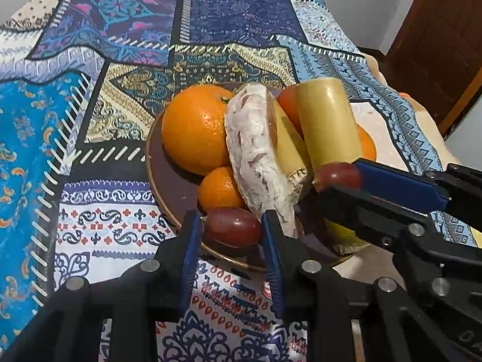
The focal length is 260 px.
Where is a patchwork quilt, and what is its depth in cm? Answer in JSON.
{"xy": [27, 189], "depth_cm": 14.0}
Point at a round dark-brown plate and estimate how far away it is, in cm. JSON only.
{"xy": [174, 187], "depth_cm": 16.4}
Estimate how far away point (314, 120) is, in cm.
15.0
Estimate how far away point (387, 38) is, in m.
1.768
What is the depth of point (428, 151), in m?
0.270
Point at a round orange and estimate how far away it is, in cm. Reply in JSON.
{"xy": [192, 120], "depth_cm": 15.4}
